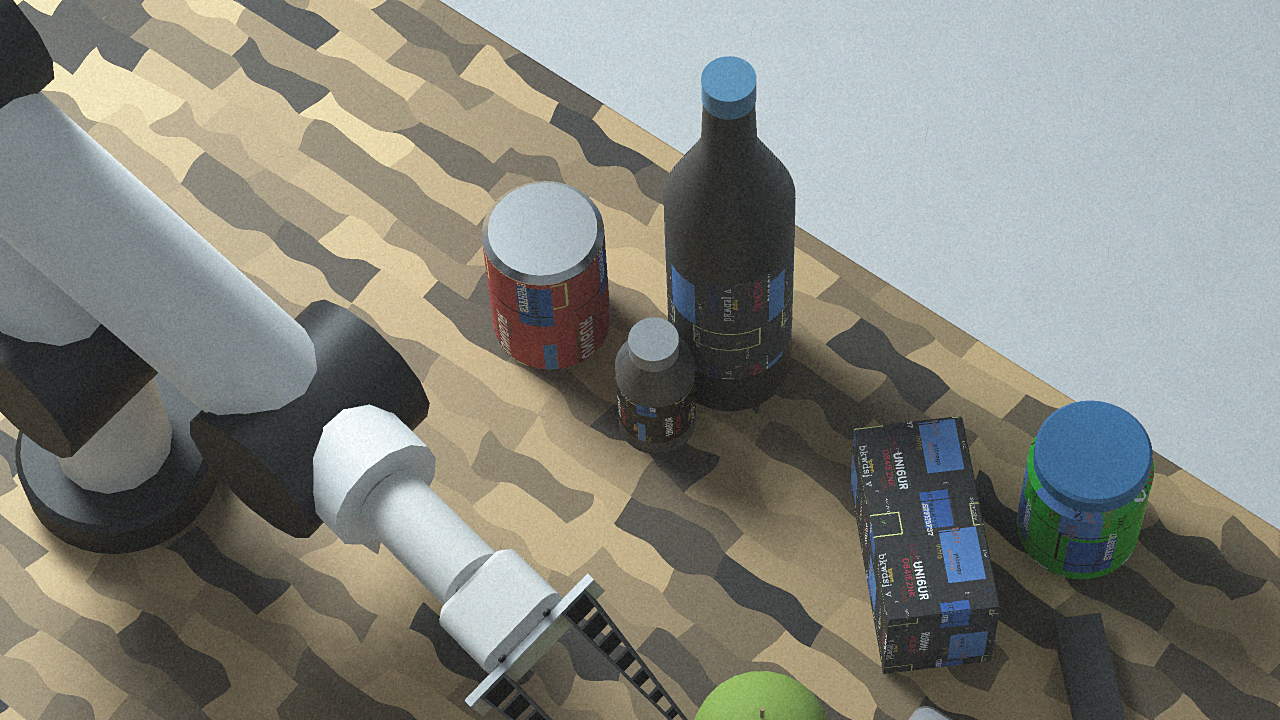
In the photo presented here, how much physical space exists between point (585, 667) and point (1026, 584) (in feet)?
0.882

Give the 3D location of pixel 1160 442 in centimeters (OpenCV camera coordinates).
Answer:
(46.3, 7.3, 264.1)

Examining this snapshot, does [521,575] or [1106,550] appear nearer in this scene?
[521,575]

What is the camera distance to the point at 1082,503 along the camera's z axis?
1696mm

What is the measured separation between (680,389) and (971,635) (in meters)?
0.226

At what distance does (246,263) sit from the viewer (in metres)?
1.908

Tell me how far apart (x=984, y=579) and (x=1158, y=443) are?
97.9cm

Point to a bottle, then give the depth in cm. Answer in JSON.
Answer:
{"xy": [731, 247], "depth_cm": 168.1}

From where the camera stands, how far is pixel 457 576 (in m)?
1.600

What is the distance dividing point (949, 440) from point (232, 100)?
0.553 meters

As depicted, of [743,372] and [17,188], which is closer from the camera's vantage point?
[17,188]

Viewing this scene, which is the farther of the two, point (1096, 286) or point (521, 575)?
point (1096, 286)

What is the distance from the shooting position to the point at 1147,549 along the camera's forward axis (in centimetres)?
178.8

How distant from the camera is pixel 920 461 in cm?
173.8

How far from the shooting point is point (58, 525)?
1.786 m

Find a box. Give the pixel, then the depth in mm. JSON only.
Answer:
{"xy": [923, 545], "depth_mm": 1711}

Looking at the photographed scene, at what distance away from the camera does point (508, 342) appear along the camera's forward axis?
72.79 inches

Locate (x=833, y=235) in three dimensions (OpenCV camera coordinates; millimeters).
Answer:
(180, -116, 2760)

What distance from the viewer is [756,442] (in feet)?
6.010
